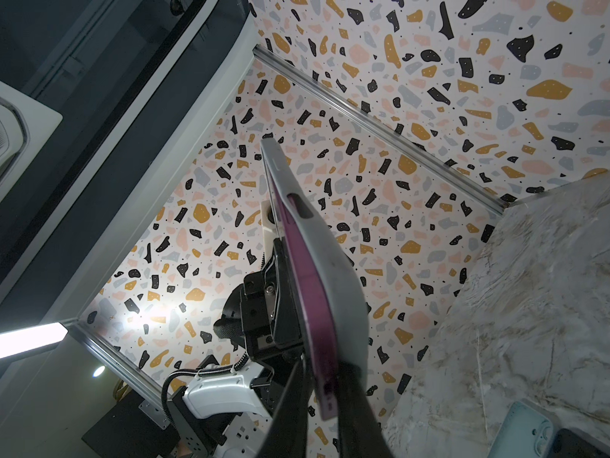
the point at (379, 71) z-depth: 25.5in
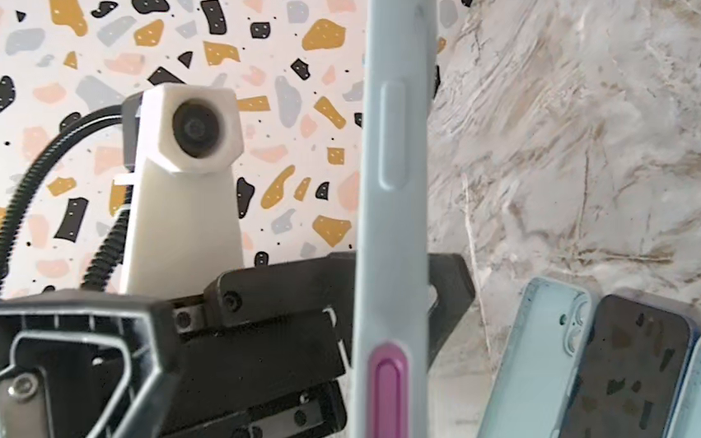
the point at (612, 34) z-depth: 17.4in
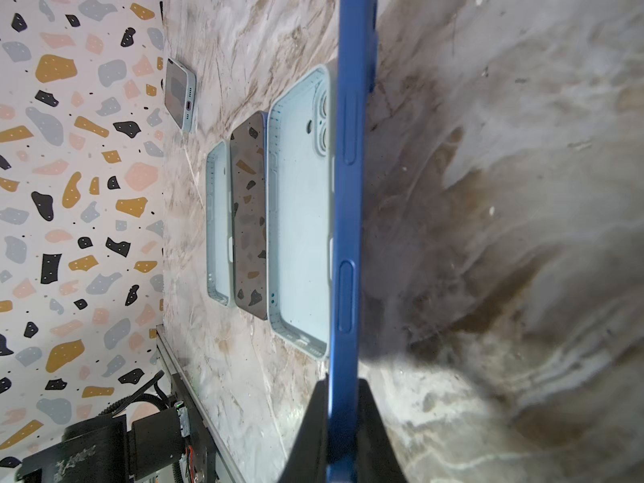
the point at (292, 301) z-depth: 7.3in
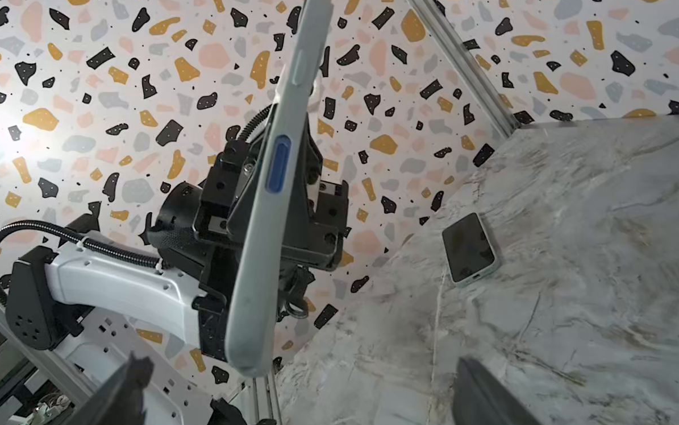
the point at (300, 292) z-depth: 14.0in
